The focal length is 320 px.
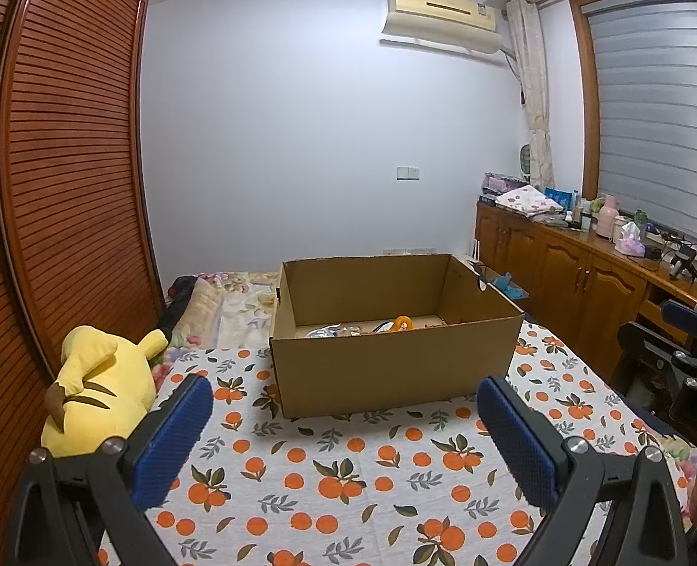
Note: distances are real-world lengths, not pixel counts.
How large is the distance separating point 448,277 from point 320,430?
35.4cm

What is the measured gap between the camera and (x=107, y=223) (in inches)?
31.50

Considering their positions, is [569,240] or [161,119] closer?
[569,240]

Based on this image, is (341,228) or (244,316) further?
(341,228)

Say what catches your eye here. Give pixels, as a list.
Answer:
- box floor (305, 330)
- slatted wooden wardrobe (39, 201)

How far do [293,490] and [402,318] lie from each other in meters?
0.314

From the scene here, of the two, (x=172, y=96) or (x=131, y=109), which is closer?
(x=131, y=109)

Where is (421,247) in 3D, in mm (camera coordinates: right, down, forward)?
(554, -270, 2371)

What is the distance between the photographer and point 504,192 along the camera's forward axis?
197.1 cm

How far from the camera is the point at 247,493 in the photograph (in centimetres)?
25.7

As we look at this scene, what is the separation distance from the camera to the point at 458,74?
1.863 m

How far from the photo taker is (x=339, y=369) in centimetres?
33.4

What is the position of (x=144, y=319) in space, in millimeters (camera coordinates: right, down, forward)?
(-787, 139, 1040)

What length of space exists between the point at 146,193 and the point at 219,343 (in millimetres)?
1619

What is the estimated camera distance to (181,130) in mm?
1746

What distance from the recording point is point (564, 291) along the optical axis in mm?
1434

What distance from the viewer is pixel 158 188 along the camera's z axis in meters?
1.868

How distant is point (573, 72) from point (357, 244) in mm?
2041
